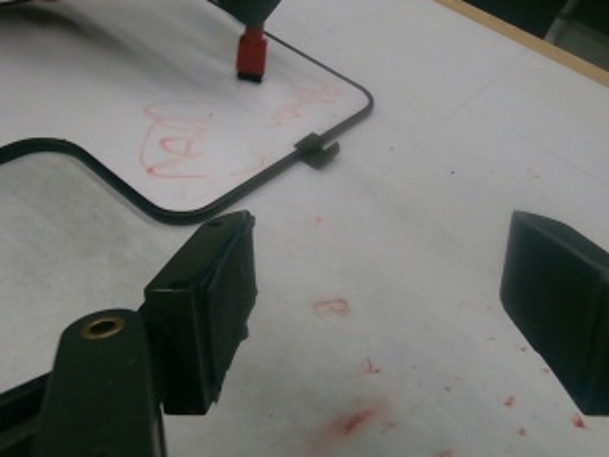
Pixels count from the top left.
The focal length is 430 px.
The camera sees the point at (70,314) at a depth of 15.6 centimeters.
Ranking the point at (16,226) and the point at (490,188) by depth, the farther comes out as the point at (490,188).
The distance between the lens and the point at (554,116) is 30.3 centimeters.
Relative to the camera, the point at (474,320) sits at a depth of 17.6 centimeters.
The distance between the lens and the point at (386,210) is 21.2 centimeters.
